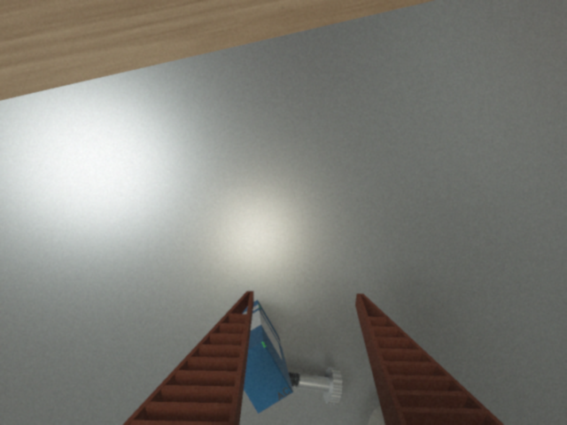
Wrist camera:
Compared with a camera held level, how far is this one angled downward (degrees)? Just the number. 83
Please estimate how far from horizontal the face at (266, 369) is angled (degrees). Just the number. 0
